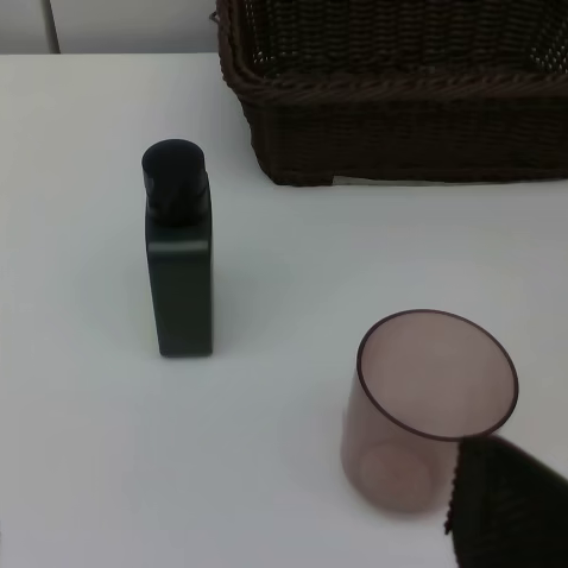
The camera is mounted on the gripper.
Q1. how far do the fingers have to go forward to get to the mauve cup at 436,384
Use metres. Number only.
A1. 0.203

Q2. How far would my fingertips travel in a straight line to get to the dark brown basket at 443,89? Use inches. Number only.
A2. 14.9

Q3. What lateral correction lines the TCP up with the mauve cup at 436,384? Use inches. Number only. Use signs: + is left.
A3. -4.4

